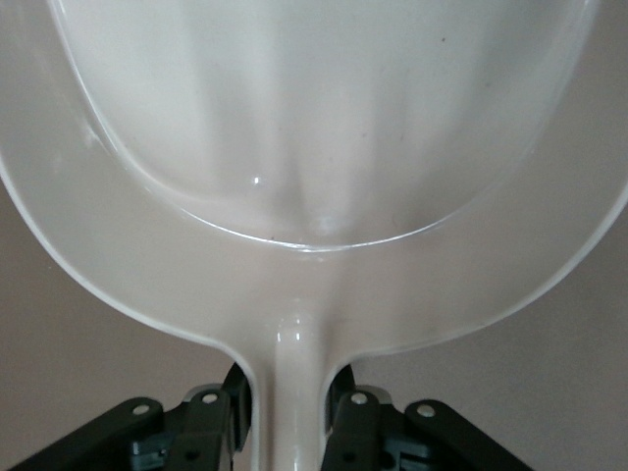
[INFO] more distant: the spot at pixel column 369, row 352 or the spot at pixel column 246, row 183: the spot at pixel column 246, row 183
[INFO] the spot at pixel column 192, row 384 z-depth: 24 centimeters
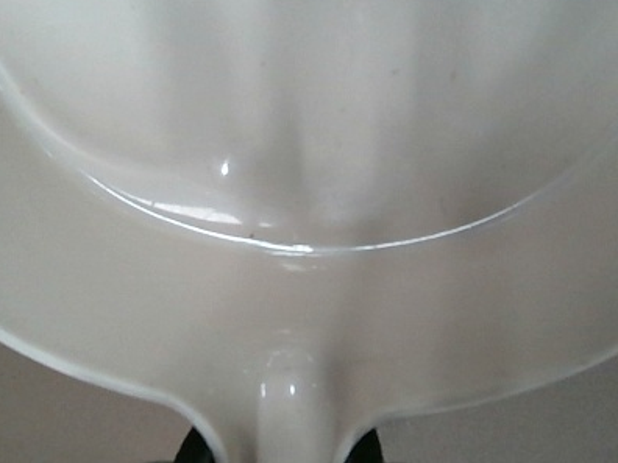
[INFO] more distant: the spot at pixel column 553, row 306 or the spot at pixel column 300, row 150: the spot at pixel column 300, row 150
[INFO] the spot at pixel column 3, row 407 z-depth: 24 centimeters
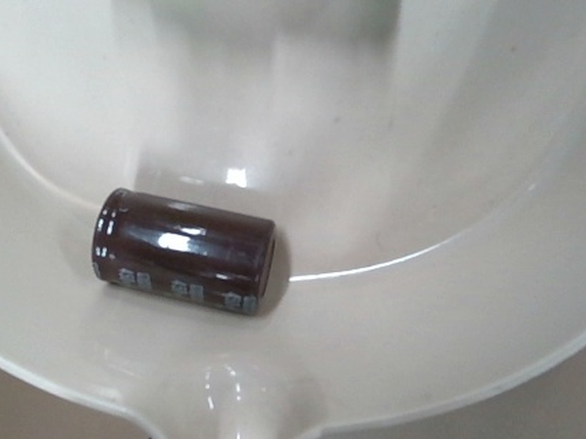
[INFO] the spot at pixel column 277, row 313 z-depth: 17 centimeters
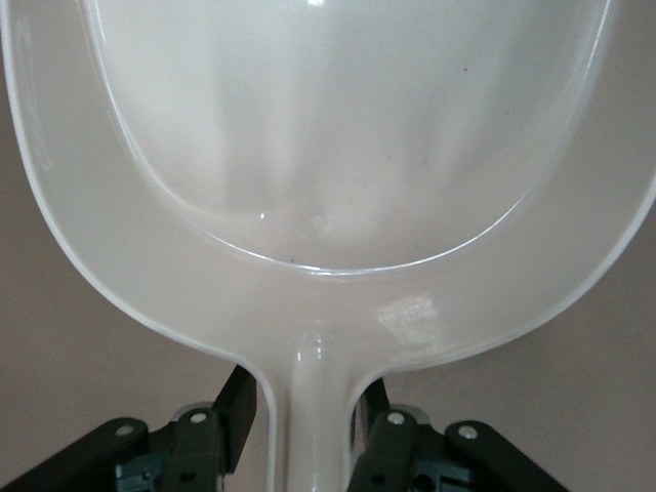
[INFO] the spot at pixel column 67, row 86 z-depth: 15 centimeters
